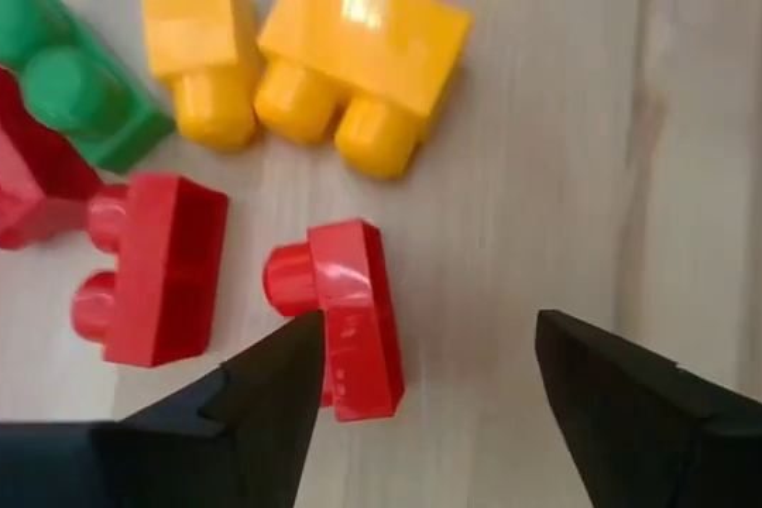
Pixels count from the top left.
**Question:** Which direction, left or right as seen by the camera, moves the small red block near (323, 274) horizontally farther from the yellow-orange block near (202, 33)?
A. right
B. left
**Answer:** A

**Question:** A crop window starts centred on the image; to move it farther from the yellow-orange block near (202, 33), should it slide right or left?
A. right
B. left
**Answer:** A

